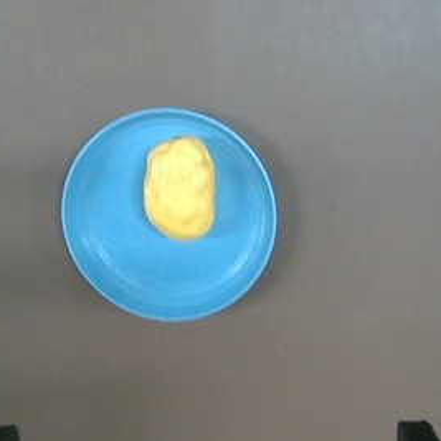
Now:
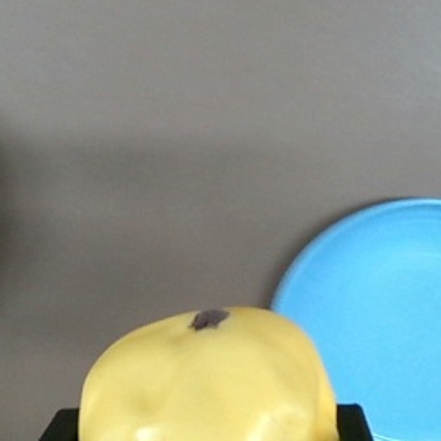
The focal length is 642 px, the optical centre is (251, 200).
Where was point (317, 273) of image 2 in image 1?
[95, 170]
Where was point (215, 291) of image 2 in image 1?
[30, 192]
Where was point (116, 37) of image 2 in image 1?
out of view
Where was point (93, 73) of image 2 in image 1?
out of view
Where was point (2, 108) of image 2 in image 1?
out of view
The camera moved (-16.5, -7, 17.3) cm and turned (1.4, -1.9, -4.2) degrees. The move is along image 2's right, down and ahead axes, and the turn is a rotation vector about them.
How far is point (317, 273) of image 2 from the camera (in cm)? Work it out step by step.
In image 1: (95, 170)
Lens distortion: small
With the camera's turn undone = (95, 170) rotated by (-1.4, 1.9, 4.2) degrees = (120, 175)
Parallax in x = 120 - 317 = -197 px
Pixels from centre = 120 - 251 = -131 px
Depth = (focal length * move right - pixels from centre * move ahead) / parallax = (642 * (-16.5) - (-131) * 17.3) / (-197) = (-10593 - (-2266.3)) / (-197) = -8326.7 / (-197) = 42.3 cm
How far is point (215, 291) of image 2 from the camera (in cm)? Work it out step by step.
In image 1: (30, 192)
Lens distortion: small
With the camera's turn undone = (30, 192) rotated by (-1.4, 1.9, 4.2) degrees = (54, 192)
Parallax in x = 54 - 215 = -161 px
Pixels from centre = 54 - 251 = -197 px
Depth = (focal length * move right - pixels from centre * move ahead) / parallax = (642 * (-16.5) - (-197) * 17.3) / (-161) = (-10593 - (-3408.1)) / (-161) = -7184.9 / (-161) = 44.6 cm
